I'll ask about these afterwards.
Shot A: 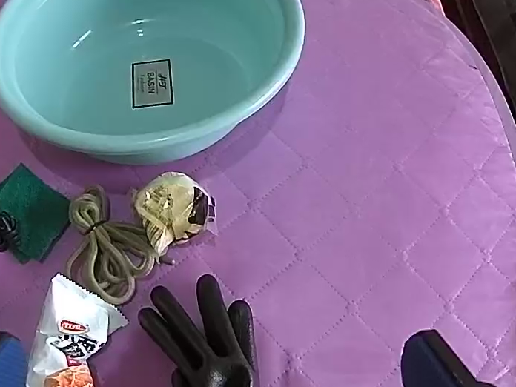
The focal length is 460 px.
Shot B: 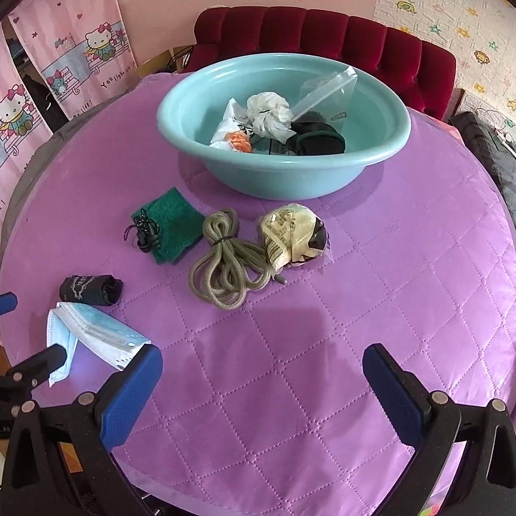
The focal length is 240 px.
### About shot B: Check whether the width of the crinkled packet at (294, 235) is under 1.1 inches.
no

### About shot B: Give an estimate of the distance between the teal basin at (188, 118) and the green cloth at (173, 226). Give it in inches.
Just about 5.3 inches.

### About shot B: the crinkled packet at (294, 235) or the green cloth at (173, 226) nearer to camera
That would be the crinkled packet.

